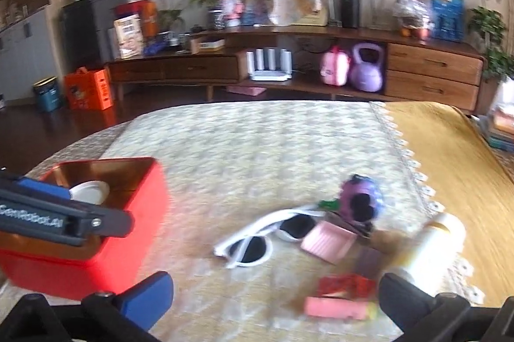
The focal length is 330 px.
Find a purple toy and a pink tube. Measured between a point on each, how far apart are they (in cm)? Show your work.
Purple toy: pixel (360, 199), depth ≈ 32.7 cm
Pink tube: pixel (335, 308), depth ≈ 25.9 cm
Difference across the image ≈ 9.8 cm
Depth difference = 32.7 - 25.9 = 6.8 cm
Total distance = √(difference across the image² + depth difference²) = √(9.8² + 6.8²) = 11.9 cm
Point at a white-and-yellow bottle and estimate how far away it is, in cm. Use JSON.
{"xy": [428, 251], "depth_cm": 26.1}
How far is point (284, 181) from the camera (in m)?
0.44
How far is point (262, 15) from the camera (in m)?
1.80
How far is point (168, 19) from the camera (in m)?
2.03
